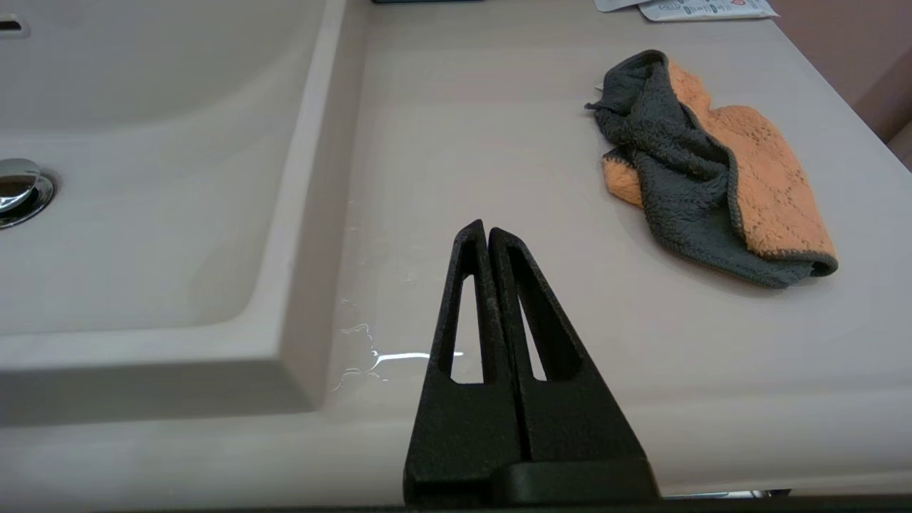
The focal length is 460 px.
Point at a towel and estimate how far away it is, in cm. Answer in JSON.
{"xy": [701, 164], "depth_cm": 27.3}
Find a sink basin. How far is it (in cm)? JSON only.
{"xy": [169, 269], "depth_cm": 30.3}
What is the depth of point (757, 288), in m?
0.26
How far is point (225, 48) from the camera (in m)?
0.36
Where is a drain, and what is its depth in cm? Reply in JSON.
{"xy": [26, 184], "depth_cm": 37.8}
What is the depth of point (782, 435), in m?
0.22
